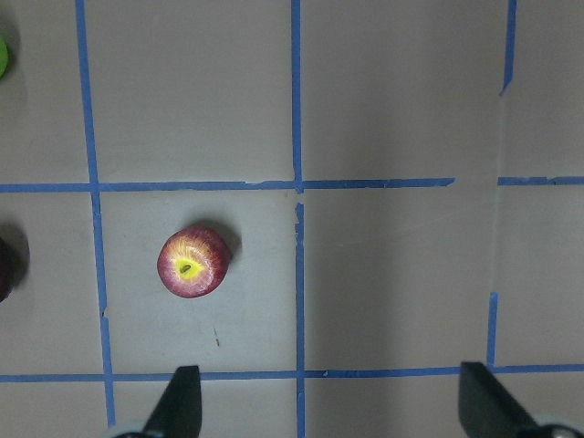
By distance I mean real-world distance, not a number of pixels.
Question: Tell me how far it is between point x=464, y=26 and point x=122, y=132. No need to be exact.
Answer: Around 404 millimeters, point to point.

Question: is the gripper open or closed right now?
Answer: the gripper is open, with its two fingers spread well apart.

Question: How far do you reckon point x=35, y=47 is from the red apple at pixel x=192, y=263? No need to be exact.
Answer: 299 millimeters or so.

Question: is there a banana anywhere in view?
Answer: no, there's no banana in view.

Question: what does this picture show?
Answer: a top-down view of a grey surface marked into a grid with blue tape, with a red apple in one of the squares, a dark reddish object and a green object cut off at the left edge, and two dark gripper fingers at the bottom.

